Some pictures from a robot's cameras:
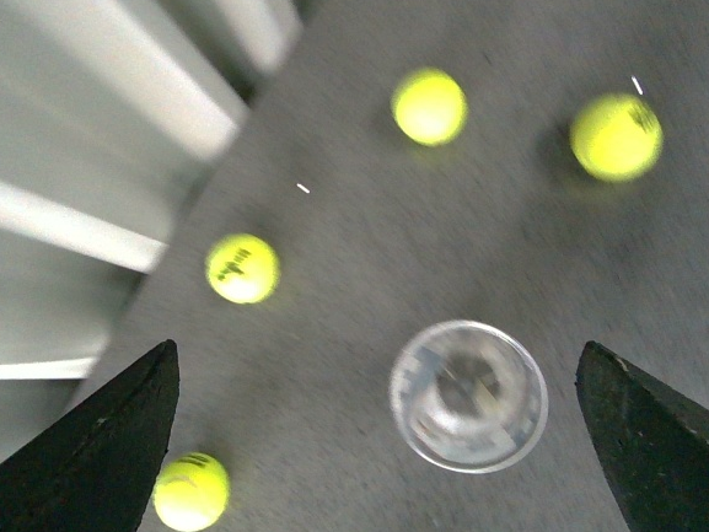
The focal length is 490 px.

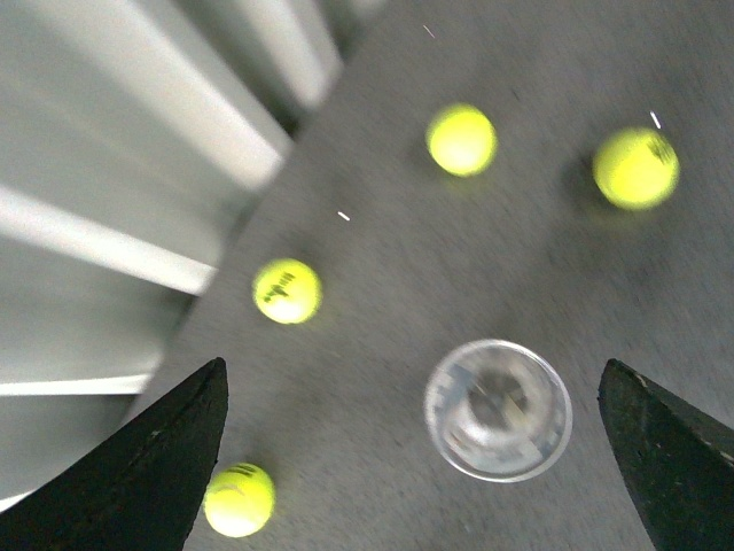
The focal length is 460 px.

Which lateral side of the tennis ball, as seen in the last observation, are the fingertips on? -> Left
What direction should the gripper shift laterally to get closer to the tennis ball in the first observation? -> Right
